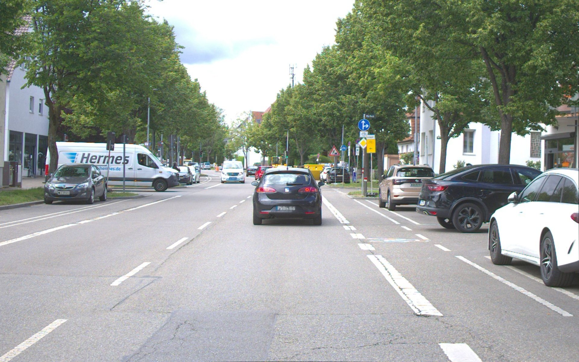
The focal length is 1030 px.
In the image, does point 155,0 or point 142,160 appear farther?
point 142,160

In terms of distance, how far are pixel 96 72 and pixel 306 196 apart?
64.8 ft

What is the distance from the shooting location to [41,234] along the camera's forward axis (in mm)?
21517

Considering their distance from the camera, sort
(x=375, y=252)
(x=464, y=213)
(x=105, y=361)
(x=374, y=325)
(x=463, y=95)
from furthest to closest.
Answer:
(x=463, y=95), (x=464, y=213), (x=375, y=252), (x=374, y=325), (x=105, y=361)

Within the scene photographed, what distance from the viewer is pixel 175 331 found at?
940cm

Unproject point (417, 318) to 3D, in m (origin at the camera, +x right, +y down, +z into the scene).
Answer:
(1.30, 1.39, 10.30)

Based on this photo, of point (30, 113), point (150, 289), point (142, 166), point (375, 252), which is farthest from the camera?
point (30, 113)

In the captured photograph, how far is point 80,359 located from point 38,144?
73.1 meters

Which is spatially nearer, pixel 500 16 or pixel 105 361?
pixel 105 361

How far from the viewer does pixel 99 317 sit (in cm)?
1010

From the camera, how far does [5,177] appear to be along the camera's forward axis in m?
49.2

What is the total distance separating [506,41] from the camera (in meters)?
31.8

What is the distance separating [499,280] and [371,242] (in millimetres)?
6111

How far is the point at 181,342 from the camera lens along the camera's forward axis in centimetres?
886

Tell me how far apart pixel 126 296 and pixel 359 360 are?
4.42 metres

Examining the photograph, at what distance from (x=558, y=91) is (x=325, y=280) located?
1741cm

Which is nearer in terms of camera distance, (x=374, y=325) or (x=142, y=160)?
(x=374, y=325)

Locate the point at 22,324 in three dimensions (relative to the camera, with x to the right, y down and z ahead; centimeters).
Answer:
(-252, 139, 984)

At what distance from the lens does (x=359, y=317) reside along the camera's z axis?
404 inches

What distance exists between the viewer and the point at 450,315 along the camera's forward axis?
34.2ft

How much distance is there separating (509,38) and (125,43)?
17.9 m

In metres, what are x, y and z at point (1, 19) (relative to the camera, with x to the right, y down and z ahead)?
(-9.06, -4.96, 32.78)

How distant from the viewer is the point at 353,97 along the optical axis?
68631 mm
